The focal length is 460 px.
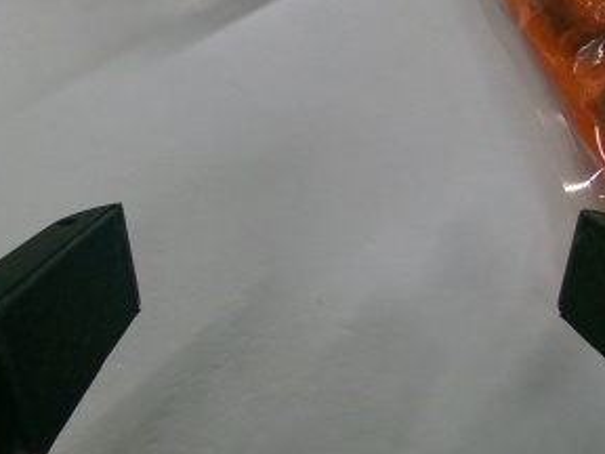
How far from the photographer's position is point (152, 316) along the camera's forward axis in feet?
0.421

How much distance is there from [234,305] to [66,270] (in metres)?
0.065

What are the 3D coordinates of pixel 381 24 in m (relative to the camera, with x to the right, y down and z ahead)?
(0.033, -0.084, 0.190)

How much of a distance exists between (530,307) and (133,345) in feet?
0.364

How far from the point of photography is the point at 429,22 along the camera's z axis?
190 millimetres

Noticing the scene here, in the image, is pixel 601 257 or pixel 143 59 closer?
pixel 601 257

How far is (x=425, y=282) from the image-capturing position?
13.1 centimetres

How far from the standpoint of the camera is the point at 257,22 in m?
0.192

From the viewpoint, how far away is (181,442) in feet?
0.367

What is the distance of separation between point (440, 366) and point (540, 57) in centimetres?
12.8

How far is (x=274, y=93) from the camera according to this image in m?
0.171

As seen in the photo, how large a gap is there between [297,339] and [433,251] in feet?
0.160

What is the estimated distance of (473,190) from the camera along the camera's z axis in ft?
0.483

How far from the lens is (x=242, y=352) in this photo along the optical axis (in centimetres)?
12.3

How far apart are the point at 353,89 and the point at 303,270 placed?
7.7 cm

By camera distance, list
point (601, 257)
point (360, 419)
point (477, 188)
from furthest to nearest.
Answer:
point (477, 188), point (360, 419), point (601, 257)

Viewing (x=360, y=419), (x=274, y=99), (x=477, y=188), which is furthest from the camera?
(x=274, y=99)

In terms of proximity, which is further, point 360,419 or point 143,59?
point 143,59

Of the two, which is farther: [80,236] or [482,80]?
[482,80]

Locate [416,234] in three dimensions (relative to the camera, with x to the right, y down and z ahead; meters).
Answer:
(0.035, 0.002, 0.139)

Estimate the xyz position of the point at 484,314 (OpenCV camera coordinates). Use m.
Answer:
(0.051, 0.025, 0.126)

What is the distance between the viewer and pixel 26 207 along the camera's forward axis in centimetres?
14.8
